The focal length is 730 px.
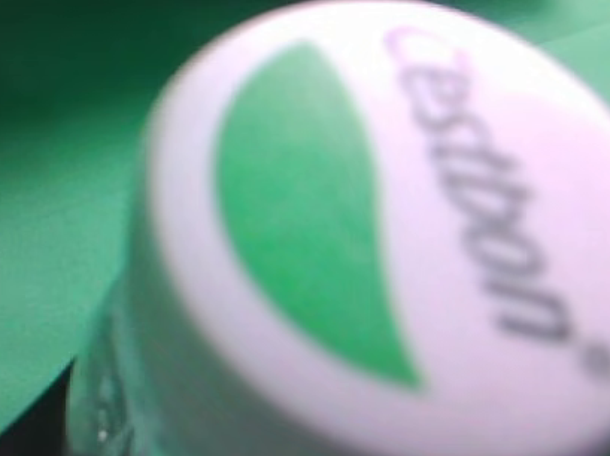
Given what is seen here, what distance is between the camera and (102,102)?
44.1 cm

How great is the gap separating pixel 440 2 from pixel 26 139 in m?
0.325

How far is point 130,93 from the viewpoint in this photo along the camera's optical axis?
45.0 cm

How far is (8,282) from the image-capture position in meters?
0.373

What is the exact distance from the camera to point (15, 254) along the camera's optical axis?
1.251ft

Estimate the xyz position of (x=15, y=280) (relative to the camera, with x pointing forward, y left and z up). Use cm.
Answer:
(37.5, 15.1, -2.8)

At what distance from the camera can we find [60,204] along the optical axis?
0.401 metres

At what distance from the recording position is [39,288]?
1.235 feet

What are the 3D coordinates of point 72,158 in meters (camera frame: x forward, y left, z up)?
(0.417, 0.136, 0.040)

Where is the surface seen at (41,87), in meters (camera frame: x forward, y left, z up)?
(0.435, 0.162, 0.086)

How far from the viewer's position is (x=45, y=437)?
0.082m

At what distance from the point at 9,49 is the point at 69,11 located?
5.1 cm

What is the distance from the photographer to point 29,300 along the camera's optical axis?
37.2cm

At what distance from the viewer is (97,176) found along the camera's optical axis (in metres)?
0.416
